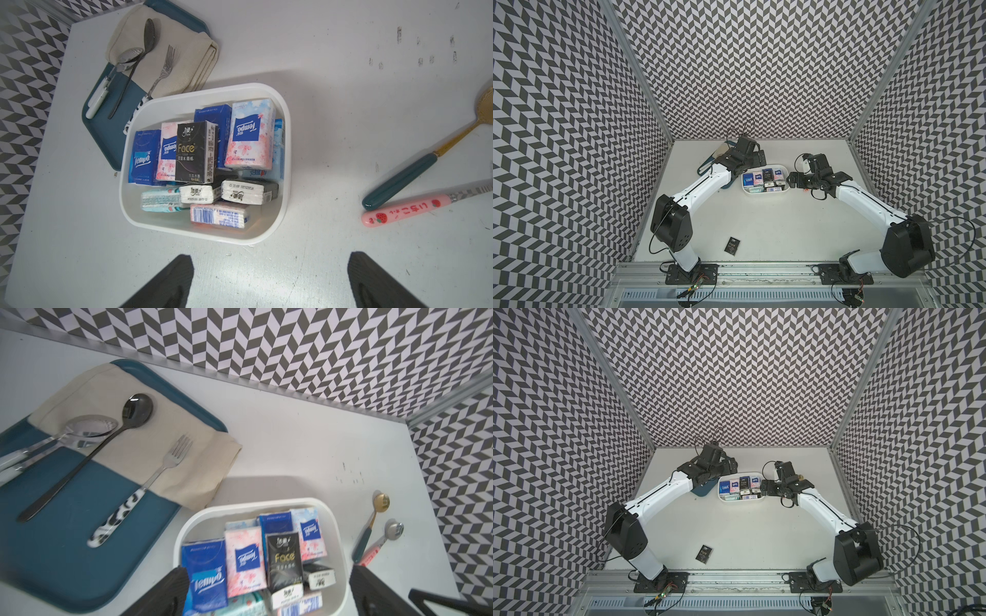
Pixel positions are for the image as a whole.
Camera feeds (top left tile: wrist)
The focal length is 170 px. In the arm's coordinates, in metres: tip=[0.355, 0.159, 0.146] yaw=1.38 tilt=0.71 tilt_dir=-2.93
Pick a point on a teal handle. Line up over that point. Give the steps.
Teal handle: at (399, 183)
Going straight down, the gripper lands at: (294, 221)
Error right in the picture ≈ 0.114 m
Error up in the picture ≈ 0.042 m
Picture right, in the arm's axes = (cos(yaw), sin(yaw)) = (cos(1.38), sin(1.38)) = (0.190, 0.982)
Picture up, in the arm's axes = (-sin(yaw), cos(yaw)) = (-0.982, 0.190)
Move = error right × picture right + error up × picture up = 0.114 × (0.190, 0.982) + 0.042 × (-0.982, 0.190) = (-0.020, 0.120) m
New position = tip + move = (0.355, 0.159) + (-0.020, 0.120) = (0.335, 0.279) m
Length of the move = √((-0.020)² + 0.120²) = 0.122 m
Lined up before moving (within 0.02 m)? 0.122 ≥ 0.02, so no
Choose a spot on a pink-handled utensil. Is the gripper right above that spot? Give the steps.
Pink-handled utensil: at (406, 211)
Going straight down, the gripper lands at: (294, 221)
Error right in the picture ≈ 0.116 m
Error up in the picture ≈ 0.016 m
Picture right, in the arm's axes = (cos(yaw), sin(yaw)) = (cos(1.38), sin(1.38)) = (0.190, 0.982)
Picture up, in the arm's axes = (-sin(yaw), cos(yaw)) = (-0.982, 0.190)
Move = error right × picture right + error up × picture up = 0.116 × (0.190, 0.982) + 0.016 × (-0.982, 0.190) = (0.006, 0.117) m
New position = tip + move = (0.355, 0.159) + (0.006, 0.117) = (0.361, 0.276) m
Length of the move = √(0.006² + 0.117²) = 0.117 m
Lined up (within 0.02 m)? 0.117 ≥ 0.02, so no
